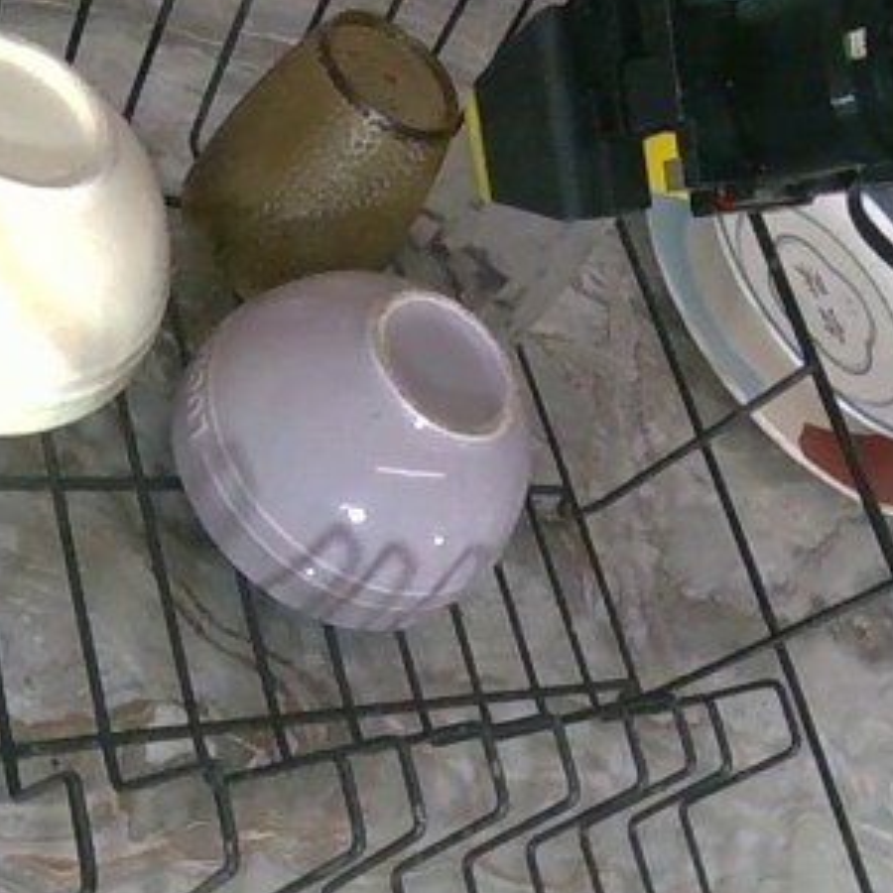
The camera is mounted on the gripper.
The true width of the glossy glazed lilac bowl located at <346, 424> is 10.5cm.
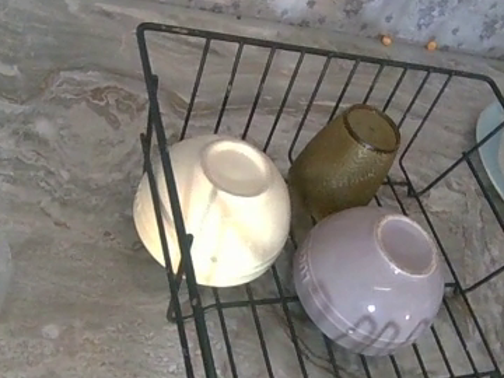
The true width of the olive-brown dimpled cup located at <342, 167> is 6.6cm.
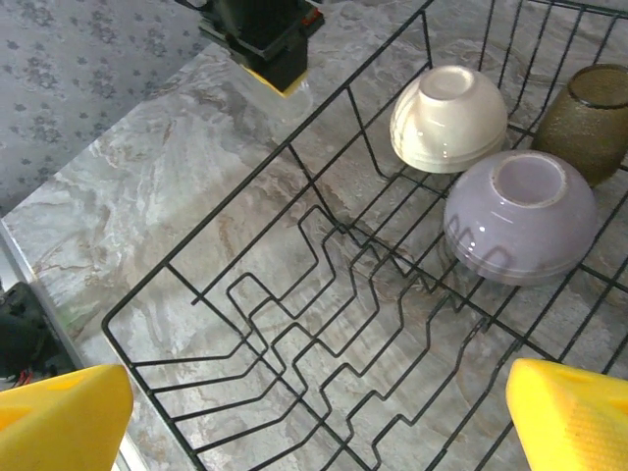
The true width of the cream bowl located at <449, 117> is 10.7cm.
